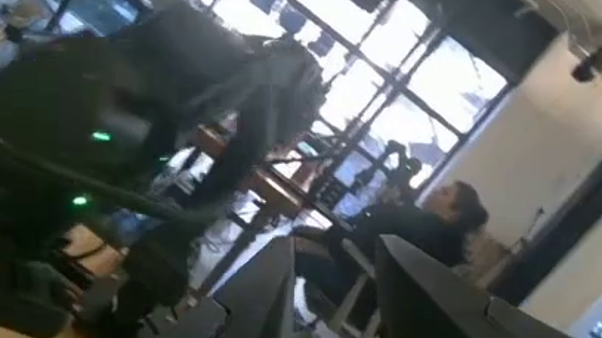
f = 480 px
the spot at (104, 140) camera range = 0.25m
depth order the spot at (80, 306) vs the spot at (377, 173) - farther = the spot at (377, 173)
range to the spot at (503, 171) = 4.58m
